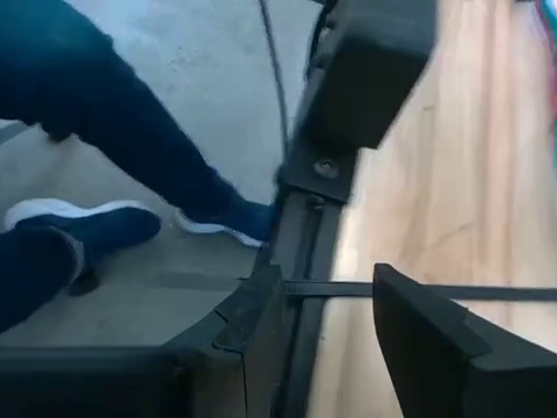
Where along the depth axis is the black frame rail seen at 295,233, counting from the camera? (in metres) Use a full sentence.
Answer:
In camera coordinates, the black frame rail seen at 295,233 has a depth of 0.12 m.
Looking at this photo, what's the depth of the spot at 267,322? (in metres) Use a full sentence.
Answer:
The spot at 267,322 is at a depth of 0.08 m.
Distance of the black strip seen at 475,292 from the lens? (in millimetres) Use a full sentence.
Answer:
The black strip seen at 475,292 lies at roughly 127 mm from the camera.
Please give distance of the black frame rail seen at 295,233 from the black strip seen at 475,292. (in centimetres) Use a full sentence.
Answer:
The real-world distance between the black frame rail seen at 295,233 and the black strip seen at 475,292 is approximately 7 cm.
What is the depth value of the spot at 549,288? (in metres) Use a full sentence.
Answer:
Relative to the camera, the spot at 549,288 sits at a depth of 0.13 m.
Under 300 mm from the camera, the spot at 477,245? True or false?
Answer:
true
